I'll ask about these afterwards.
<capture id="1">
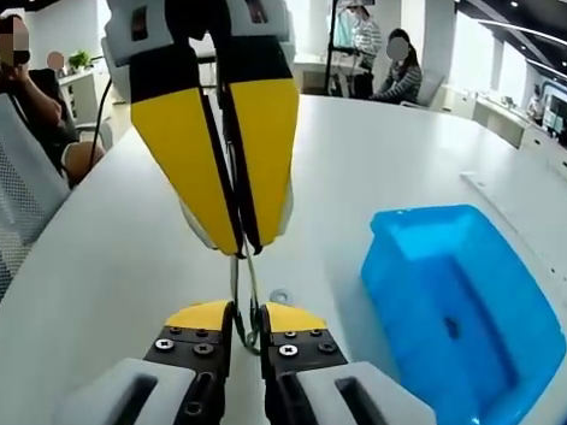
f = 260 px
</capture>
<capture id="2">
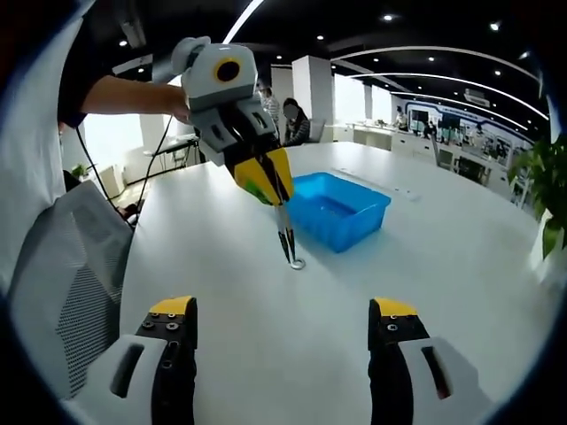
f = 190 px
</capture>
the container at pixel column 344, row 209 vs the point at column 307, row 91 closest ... the container at pixel column 344, row 209
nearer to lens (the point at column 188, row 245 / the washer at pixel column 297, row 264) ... the washer at pixel column 297, row 264
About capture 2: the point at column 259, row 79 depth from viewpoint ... 63.4 inches
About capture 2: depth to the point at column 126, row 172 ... 124.9 inches
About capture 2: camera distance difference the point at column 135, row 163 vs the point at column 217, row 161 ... 119.9 inches
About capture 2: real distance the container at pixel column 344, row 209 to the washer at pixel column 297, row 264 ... 6.4 inches
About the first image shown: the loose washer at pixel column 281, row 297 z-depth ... 6.6 inches
